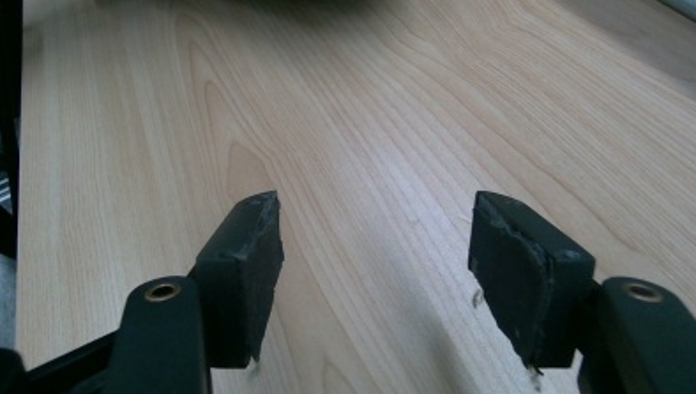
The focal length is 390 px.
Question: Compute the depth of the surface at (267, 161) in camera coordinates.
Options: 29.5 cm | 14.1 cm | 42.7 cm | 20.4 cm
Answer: 20.4 cm

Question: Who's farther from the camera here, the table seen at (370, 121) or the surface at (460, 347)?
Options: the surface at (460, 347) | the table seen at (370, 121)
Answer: the table seen at (370, 121)

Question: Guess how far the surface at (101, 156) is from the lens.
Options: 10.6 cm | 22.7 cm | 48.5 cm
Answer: 22.7 cm

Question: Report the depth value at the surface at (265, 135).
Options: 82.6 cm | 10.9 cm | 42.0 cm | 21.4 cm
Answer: 21.4 cm

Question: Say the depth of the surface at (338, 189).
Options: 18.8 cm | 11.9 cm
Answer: 18.8 cm

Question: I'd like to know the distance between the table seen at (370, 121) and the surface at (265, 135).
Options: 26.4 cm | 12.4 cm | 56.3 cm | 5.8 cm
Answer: 5.8 cm

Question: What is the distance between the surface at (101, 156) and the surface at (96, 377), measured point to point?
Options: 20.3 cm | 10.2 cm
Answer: 20.3 cm

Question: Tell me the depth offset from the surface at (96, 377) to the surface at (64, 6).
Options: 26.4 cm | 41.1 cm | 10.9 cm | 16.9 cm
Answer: 26.4 cm

